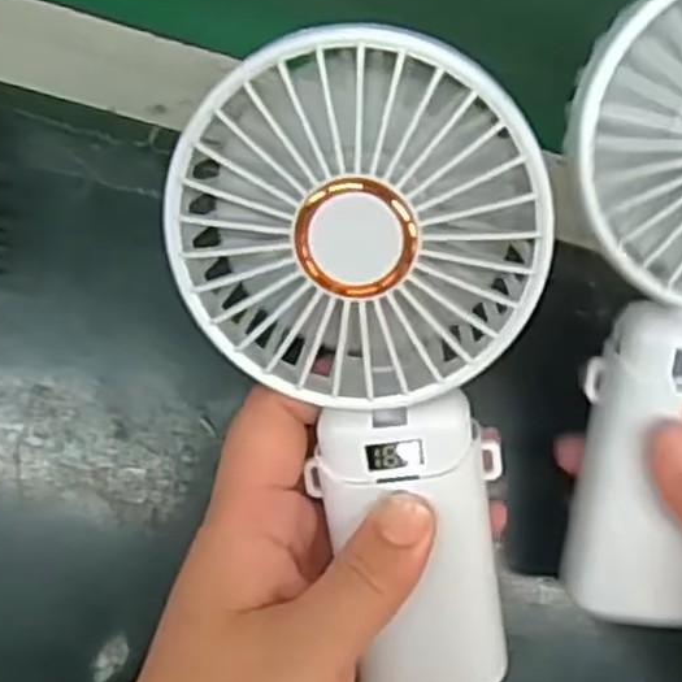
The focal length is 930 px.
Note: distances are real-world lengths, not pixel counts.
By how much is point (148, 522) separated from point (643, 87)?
197 mm

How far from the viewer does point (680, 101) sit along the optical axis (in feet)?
0.822

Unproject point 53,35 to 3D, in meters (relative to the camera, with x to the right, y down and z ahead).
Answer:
(-0.094, -0.100, 0.314)

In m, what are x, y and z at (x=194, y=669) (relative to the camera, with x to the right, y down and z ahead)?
(-0.036, 0.081, 0.228)

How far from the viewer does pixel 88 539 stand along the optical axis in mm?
298

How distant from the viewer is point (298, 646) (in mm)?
221

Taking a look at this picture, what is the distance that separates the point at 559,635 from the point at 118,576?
5.85 inches

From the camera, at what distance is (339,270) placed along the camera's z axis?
21.5 centimetres

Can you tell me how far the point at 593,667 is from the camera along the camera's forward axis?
0.315 metres

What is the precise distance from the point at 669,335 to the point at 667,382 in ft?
0.042

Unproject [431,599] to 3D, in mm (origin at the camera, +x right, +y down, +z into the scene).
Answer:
(25, 71, 250)

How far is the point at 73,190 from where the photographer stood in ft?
0.989

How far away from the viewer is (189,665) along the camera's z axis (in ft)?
0.752

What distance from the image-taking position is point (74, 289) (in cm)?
30.3

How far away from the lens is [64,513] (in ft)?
0.976

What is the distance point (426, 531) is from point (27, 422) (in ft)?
0.449

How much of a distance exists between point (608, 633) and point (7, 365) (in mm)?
219
